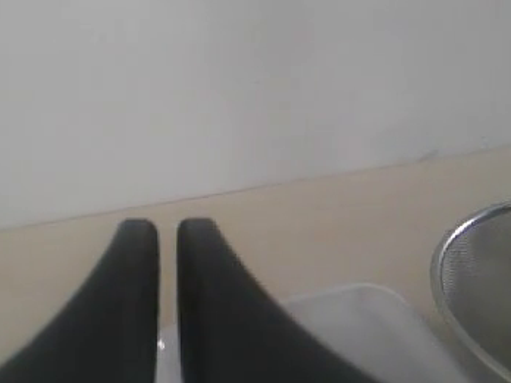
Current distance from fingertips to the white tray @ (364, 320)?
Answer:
around 0.416 metres
